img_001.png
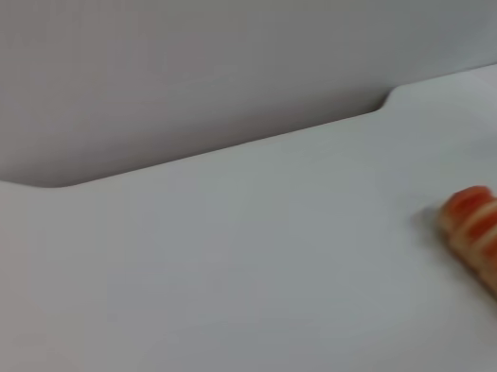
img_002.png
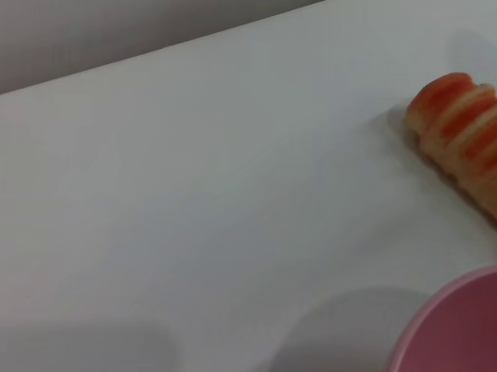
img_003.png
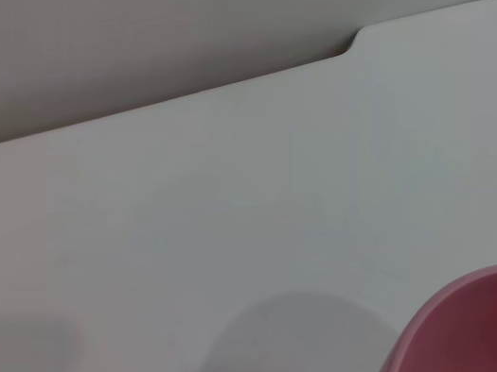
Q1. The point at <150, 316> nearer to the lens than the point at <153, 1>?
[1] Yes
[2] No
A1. 1

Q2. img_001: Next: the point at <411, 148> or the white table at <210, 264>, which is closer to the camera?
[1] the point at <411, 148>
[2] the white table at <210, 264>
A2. 2

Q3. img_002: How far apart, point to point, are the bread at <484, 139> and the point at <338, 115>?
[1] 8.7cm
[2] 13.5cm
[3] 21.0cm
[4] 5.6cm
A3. 1

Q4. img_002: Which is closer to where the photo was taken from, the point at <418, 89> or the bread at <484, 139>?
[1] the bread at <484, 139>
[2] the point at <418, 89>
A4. 1

